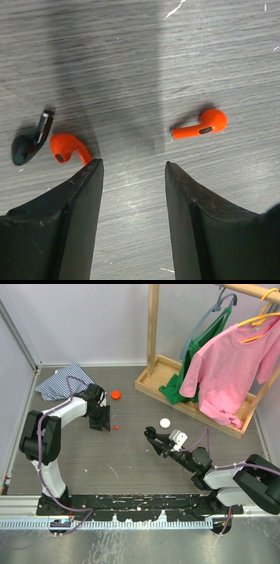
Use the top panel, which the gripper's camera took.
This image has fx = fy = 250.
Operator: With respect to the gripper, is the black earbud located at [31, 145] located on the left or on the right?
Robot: Left
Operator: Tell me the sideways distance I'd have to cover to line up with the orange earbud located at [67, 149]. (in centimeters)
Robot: Left by 3.4 cm
